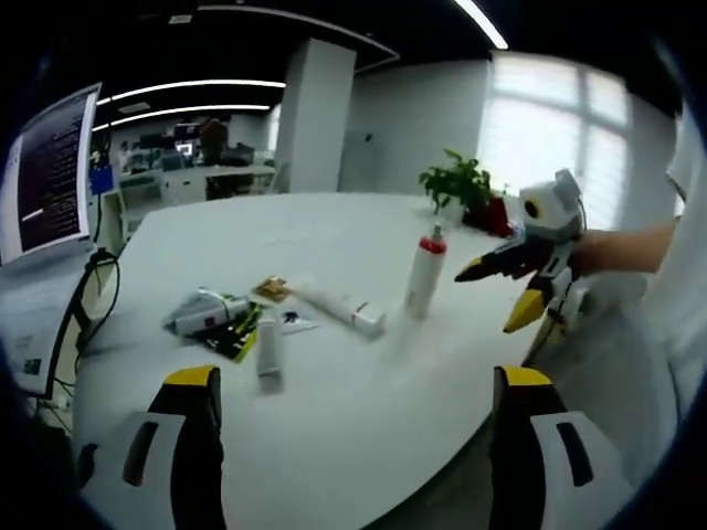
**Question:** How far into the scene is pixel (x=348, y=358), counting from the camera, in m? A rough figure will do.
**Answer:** 0.3

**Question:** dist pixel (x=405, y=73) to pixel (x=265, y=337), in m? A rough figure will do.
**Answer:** 3.7

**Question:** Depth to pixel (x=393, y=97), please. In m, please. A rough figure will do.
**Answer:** 2.8

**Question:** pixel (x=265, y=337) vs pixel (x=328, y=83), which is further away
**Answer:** pixel (x=328, y=83)

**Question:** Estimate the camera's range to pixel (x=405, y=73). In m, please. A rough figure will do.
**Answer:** 2.5

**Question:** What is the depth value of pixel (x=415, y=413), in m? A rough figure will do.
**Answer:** 0.2

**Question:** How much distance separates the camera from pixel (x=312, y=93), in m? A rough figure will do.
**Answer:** 2.3

